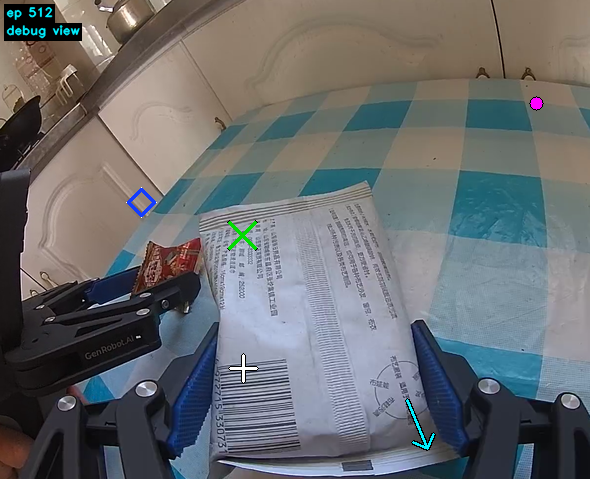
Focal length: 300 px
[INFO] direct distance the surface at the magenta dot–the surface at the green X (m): 0.262
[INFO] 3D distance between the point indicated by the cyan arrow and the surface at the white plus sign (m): 0.073
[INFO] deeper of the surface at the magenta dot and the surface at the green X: surface at the magenta dot
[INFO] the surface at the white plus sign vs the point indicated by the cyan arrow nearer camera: point indicated by the cyan arrow
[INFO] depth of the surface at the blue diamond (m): 0.766
